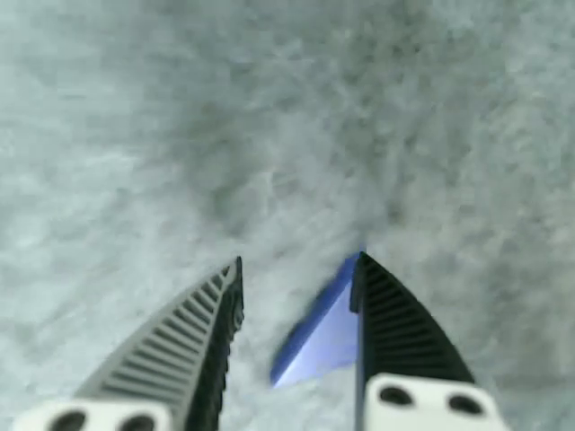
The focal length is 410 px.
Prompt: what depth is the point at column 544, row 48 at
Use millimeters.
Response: The point at column 544, row 48 appears at a camera distance of 123 mm.

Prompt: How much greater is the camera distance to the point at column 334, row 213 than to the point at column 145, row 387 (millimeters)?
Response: Depth-wise, the point at column 334, row 213 exceeds the point at column 145, row 387 by 64 mm.

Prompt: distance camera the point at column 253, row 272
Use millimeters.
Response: Measured from the camera, the point at column 253, row 272 is 153 mm away.

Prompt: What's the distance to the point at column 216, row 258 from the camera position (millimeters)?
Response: The estimated depth of the point at column 216, row 258 from the camera is 150 mm.

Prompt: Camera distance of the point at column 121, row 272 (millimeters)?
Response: From the lens, the point at column 121, row 272 is about 150 mm away.

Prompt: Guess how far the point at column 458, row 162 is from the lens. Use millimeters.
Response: The distance between the lens and the point at column 458, row 162 is 139 mm.

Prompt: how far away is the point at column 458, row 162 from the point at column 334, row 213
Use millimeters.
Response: Measured point to point, the point at column 334, row 213 and the point at column 458, row 162 are 45 mm apart.

